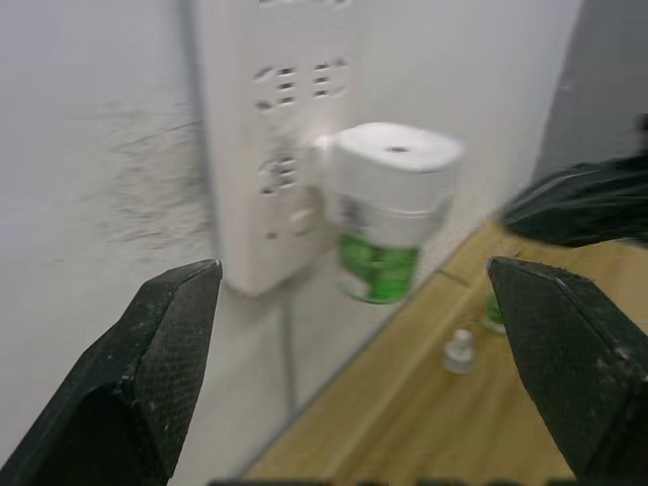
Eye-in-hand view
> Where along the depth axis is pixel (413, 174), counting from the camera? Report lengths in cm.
16.2 cm
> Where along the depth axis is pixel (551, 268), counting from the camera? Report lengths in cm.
8.5 cm
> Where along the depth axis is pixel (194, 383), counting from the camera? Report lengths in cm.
8.0 cm
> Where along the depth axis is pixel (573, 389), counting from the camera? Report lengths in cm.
6.9 cm
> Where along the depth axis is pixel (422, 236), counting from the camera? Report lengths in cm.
17.9 cm
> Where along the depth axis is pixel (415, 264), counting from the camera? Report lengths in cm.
19.8 cm
